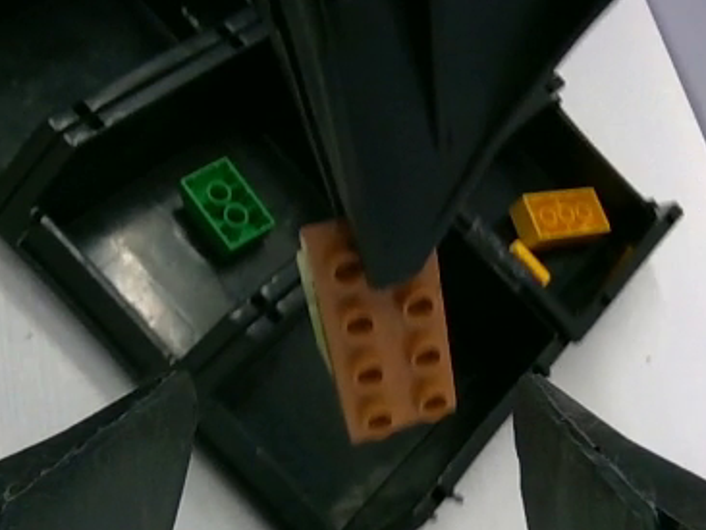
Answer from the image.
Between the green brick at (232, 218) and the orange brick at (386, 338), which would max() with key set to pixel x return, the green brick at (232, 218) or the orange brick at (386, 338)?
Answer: the orange brick
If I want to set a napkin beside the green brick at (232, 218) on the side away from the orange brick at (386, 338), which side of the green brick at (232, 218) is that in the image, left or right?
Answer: left
